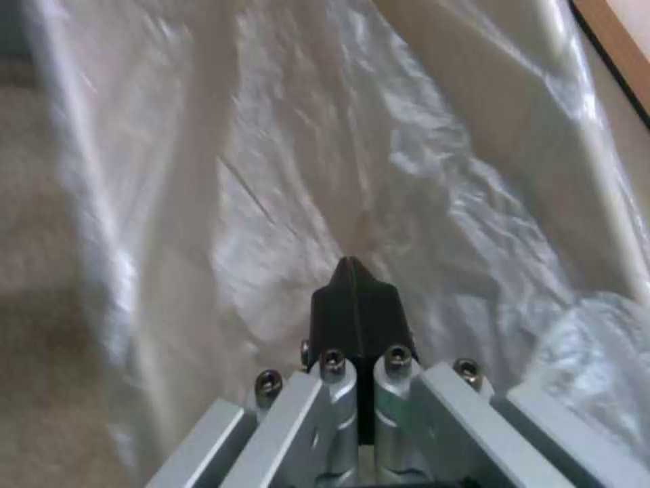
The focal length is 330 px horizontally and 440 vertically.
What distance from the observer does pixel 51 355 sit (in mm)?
367

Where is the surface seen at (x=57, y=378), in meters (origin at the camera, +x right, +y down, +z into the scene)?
(-0.296, 0.110, 0.363)

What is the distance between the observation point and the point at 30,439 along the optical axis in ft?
1.102

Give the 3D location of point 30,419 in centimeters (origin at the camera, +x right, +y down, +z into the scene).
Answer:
(-30.7, 13.6, 34.1)

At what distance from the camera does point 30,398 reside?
1.138ft

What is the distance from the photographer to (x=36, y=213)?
402 mm

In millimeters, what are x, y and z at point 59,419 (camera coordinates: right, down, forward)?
(-285, 140, 351)

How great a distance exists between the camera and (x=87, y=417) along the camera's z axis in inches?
14.28

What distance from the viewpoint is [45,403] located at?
1.150 ft

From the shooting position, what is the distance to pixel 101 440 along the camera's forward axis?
36.1cm

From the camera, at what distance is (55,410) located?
353 mm

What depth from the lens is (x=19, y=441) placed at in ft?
1.088
